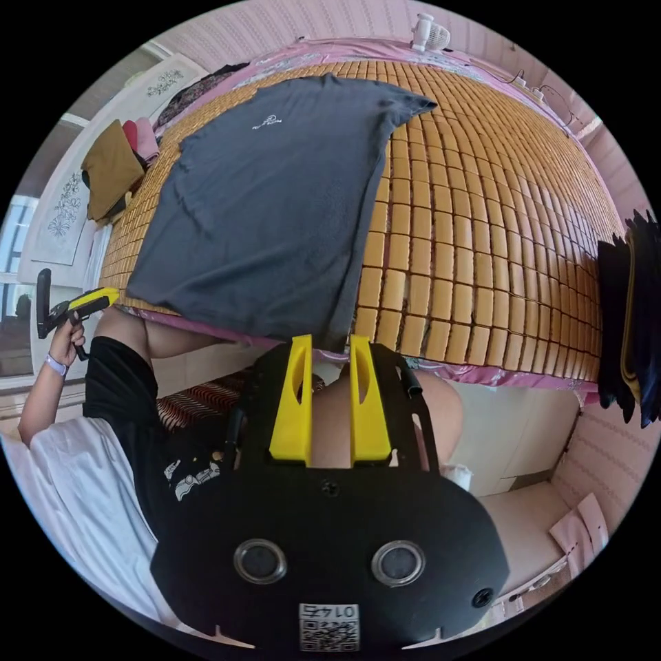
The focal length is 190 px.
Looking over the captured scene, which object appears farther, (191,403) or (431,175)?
(191,403)

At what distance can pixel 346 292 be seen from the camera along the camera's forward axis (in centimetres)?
16.8

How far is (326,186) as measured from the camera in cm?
16.9

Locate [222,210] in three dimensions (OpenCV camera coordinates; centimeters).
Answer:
(-14.3, -16.4, 19.6)

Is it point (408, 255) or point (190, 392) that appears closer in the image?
point (408, 255)

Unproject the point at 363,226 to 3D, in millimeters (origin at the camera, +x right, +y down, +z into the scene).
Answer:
(29, -103, 162)

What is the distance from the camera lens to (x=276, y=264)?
179 mm

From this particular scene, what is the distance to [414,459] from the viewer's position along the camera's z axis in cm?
5.4

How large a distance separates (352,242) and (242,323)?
14.1cm

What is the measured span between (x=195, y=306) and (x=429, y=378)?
0.910 ft

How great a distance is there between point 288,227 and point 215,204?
13.5 cm

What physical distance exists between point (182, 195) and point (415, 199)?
363 millimetres

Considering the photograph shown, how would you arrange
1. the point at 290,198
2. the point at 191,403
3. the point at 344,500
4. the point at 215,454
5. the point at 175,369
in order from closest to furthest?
the point at 344,500
the point at 215,454
the point at 290,198
the point at 191,403
the point at 175,369

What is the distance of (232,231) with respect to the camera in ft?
0.626

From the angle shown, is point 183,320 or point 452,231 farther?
point 183,320

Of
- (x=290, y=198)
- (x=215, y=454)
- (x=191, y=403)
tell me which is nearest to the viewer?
(x=215, y=454)

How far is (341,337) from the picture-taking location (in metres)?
0.173

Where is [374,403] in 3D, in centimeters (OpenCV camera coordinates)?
(1.7, 2.7, 7.4)

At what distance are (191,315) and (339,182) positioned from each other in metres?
0.234

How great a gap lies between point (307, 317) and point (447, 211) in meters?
0.179

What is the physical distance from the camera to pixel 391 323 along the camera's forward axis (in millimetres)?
164

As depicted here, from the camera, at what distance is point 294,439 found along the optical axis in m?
0.062

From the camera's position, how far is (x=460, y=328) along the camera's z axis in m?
0.151
